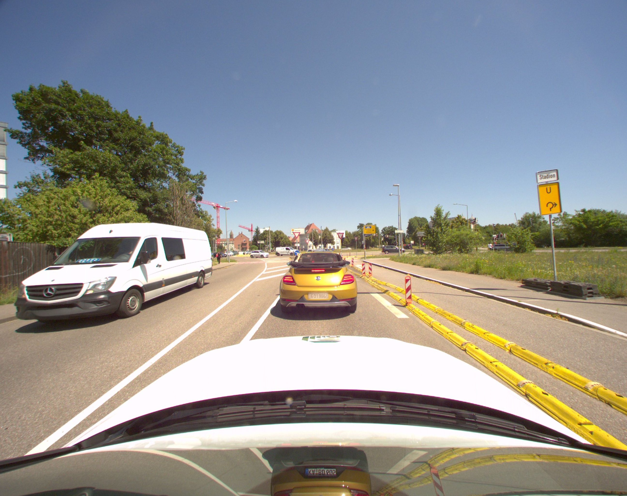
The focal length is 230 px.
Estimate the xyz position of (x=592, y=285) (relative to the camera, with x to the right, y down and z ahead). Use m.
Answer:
(7.06, 0.99, 6.03)

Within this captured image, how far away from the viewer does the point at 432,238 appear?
91.3 ft

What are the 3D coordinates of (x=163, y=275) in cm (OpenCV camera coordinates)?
(-485, 89, 736)

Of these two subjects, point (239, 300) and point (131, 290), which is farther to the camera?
point (239, 300)

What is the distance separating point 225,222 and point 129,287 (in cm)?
3473

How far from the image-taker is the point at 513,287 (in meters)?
7.69

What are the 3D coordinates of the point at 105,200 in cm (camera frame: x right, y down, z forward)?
(-1354, -292, 1497)

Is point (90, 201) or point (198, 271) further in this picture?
point (90, 201)

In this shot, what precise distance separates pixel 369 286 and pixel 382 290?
40.3 inches

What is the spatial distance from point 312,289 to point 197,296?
18.1 ft

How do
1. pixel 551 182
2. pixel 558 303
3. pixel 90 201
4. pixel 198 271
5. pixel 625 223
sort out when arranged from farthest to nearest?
pixel 625 223 > pixel 90 201 > pixel 198 271 > pixel 551 182 > pixel 558 303

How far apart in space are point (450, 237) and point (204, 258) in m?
27.2

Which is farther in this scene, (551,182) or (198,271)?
(198,271)

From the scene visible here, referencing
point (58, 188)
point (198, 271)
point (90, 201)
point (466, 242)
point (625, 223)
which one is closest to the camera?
point (198, 271)

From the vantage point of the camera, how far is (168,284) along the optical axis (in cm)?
760

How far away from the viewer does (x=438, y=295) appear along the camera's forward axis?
287 inches

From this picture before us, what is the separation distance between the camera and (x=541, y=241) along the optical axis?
5708 cm

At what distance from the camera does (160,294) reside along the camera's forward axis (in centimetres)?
728

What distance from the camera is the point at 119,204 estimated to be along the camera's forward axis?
1616 centimetres

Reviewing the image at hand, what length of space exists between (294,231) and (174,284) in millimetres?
22809

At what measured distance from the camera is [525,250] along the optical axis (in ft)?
90.7

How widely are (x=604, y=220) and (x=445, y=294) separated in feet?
205

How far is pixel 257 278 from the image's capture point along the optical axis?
42.5 feet
